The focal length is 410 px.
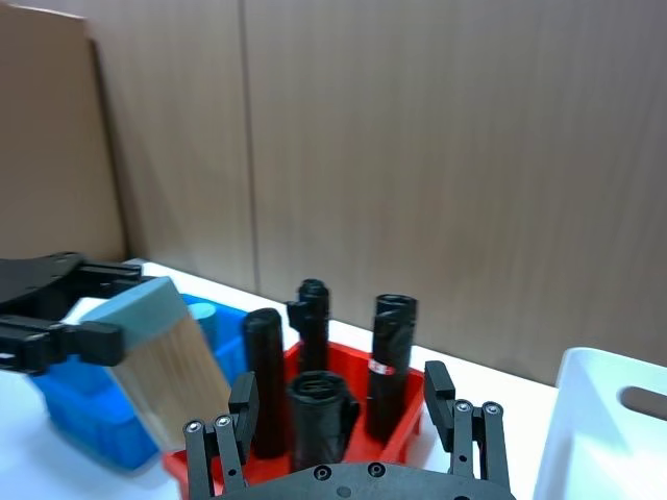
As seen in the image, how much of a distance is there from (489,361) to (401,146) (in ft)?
1.107

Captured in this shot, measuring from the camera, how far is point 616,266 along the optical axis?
471 mm

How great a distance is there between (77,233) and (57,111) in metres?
0.246

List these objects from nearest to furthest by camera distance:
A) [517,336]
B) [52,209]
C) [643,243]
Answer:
[643,243], [517,336], [52,209]

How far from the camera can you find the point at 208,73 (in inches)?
27.56

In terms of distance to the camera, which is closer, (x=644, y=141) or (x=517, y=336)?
(x=644, y=141)

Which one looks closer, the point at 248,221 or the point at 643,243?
the point at 643,243

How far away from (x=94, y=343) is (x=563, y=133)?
1.598ft

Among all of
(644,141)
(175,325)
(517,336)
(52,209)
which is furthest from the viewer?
(52,209)

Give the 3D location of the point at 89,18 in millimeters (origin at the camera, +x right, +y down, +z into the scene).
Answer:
(-476, -456, 797)

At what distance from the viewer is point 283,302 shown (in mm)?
778

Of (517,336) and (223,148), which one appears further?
(223,148)

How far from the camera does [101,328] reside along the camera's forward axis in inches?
7.18

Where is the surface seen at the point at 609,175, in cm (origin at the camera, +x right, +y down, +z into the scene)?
(30.3, -8.2, 44.4)

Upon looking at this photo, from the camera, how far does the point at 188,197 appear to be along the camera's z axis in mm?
819

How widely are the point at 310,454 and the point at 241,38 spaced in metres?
0.611

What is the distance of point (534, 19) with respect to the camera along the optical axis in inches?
17.14

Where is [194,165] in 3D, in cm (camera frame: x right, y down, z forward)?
(-26.2, -16.3, 78.4)

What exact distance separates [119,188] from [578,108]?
0.885m

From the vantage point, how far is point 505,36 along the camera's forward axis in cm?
45.6

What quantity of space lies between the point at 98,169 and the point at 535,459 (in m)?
0.933

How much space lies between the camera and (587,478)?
1.374ft

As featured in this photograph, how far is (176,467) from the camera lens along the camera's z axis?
0.346m
